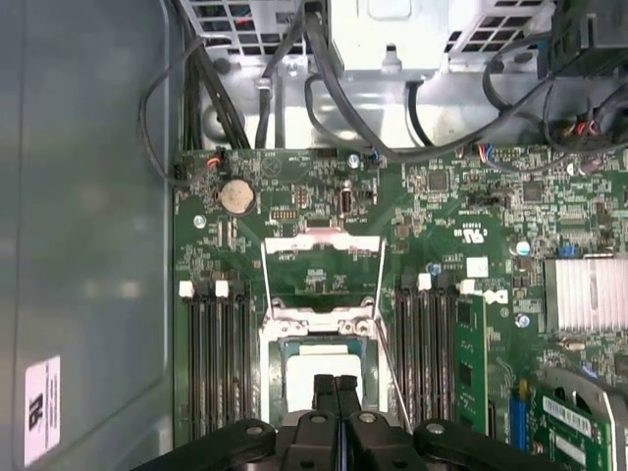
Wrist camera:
Q1. the depth at the round coin battery seen at [235, 194], in centimetres? A rough figure will do. Return JSON.
A1. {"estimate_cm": 23}

Q2. Does the round coin battery seen at [235, 194] measure wider than 5 cm across? Return JSON.
A2. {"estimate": false}

Q3. The cpu cover seen at [322, 241] — depth, in centimetres? A rough figure will do. Return JSON.
A3. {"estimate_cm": 23}

